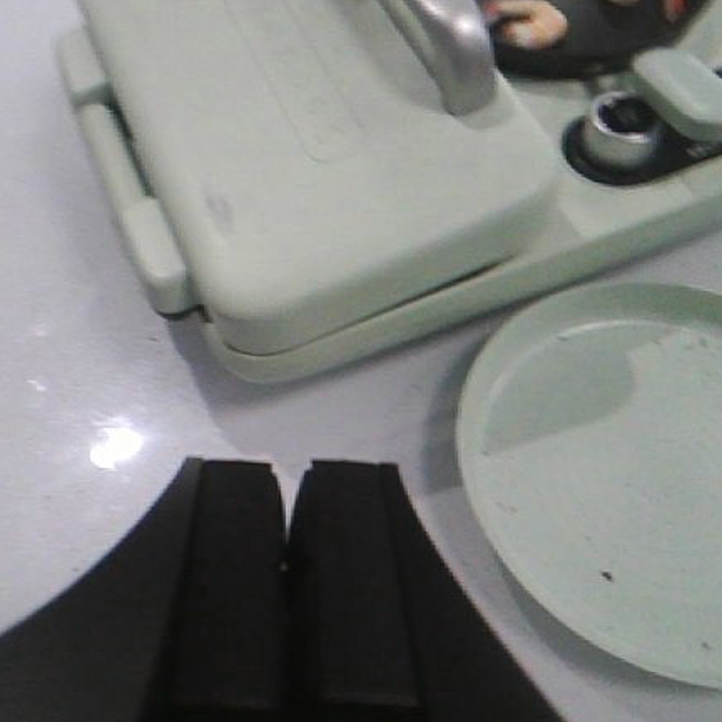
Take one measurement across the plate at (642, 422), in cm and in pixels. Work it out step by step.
True size ≈ 17.9 cm
Opposite edges: (640, 284), (640, 666)
Apparent size = 666 - 284 = 382 px
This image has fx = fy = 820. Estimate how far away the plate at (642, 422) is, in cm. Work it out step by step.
Distance from the camera = focal length * true size / apparent size = 820 * 17.9 / 382 = 38.4 cm
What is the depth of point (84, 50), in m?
0.433
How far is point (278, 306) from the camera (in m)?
0.333
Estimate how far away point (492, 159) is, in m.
0.344
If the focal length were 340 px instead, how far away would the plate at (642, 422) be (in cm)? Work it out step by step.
Distance from the camera = focal length * true size / apparent size = 340 * 17.9 / 382 = 15.9 cm
